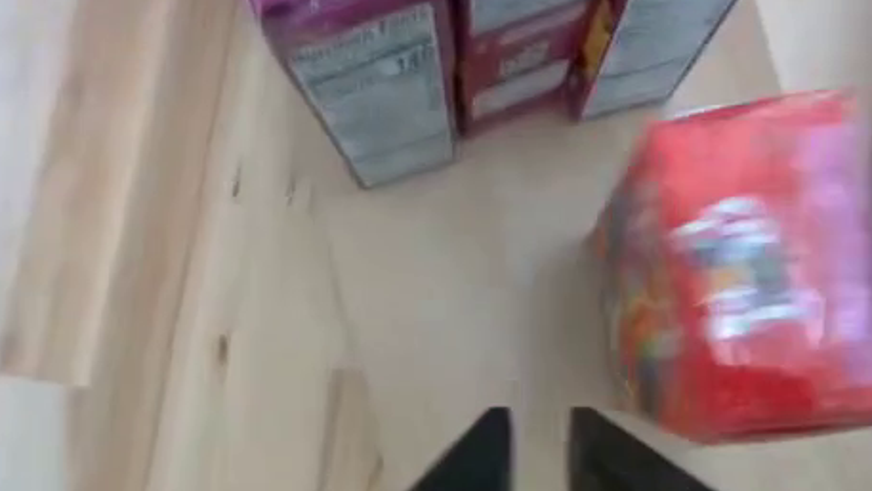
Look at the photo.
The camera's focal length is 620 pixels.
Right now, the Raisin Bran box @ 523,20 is 12.4 centimeters from the gripper tips.
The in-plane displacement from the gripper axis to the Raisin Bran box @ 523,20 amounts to 0.2 centimeters to the right and 7.6 centimeters up.
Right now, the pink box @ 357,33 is 10.0 centimeters from the gripper tips.
